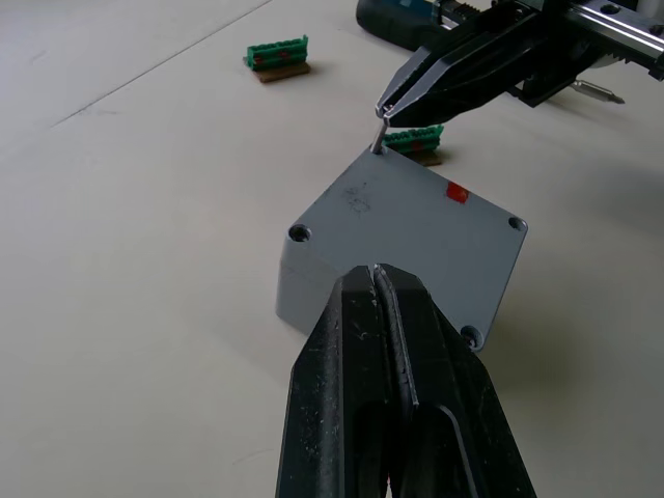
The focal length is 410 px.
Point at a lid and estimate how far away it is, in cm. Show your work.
Position in the image: (415, 233)
Edge pixels: (314, 203), (509, 277)
Span in the image = √((509 - 314)² + (277 - 203)²) = 209 px
Actual span ≈ 7.6 cm
Distance from the camera = focal length · actual span / span in the image = 410 · 7.6 / 209 = 14.9 cm
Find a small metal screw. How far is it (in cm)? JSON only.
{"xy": [379, 138], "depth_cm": 17.2}
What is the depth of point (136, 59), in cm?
26.7
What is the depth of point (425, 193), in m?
0.164
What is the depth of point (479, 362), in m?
0.065
